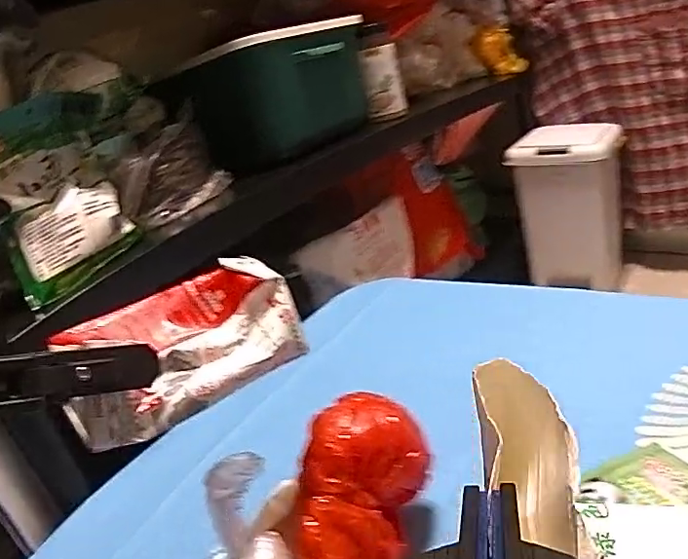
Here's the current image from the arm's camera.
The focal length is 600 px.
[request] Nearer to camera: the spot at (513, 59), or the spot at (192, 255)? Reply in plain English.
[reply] Between the spot at (513, 59) and the spot at (192, 255), the one more in the foreground is the spot at (192, 255).
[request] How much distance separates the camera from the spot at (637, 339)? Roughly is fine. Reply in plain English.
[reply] The distance between the lens and the spot at (637, 339) is 19 inches.
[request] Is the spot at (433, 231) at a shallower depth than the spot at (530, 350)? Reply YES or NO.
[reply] NO
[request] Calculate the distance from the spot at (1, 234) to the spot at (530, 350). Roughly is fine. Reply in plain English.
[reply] Straight-line distance, the spot at (1, 234) to the spot at (530, 350): 20 inches.
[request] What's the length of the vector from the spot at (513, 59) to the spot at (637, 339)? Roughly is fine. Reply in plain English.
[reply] Going straight from the spot at (513, 59) to the spot at (637, 339) covers 35 inches.
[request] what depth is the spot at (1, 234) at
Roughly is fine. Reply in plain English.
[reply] In camera coordinates, the spot at (1, 234) has a depth of 19 inches.
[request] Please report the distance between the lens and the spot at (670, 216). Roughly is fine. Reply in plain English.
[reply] The spot at (670, 216) has a depth from the camera of 44 inches.
